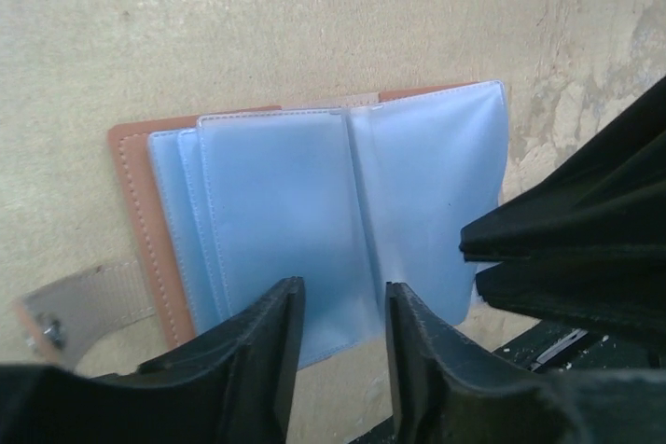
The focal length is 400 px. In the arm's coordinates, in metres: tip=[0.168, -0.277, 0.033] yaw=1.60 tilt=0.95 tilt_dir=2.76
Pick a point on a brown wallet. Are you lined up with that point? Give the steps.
Brown wallet: pixel (127, 135)
Going straight down, the gripper lands at: (330, 284)
Gap right in the picture ≈ -0.070 m
Gap up in the picture ≈ 0.052 m
Picture right, in the arm's axes = (cos(yaw), sin(yaw)) = (cos(1.60), sin(1.60)) = (-0.029, 1.000)
Picture up, in the arm's axes = (-sin(yaw), cos(yaw)) = (-1.000, -0.029)
Move = gap right × picture right + gap up × picture up = -0.070 × (-0.029, 1.000) + 0.052 × (-1.000, -0.029) = (-0.050, -0.072) m
Target = tip + move = (0.168, -0.277) + (-0.050, -0.072) = (0.118, -0.349) m
Length of the move = √((-0.050)² + (-0.072)²) = 0.088 m
Lined up (within 0.02 m)? 0.088 ≥ 0.02, so no
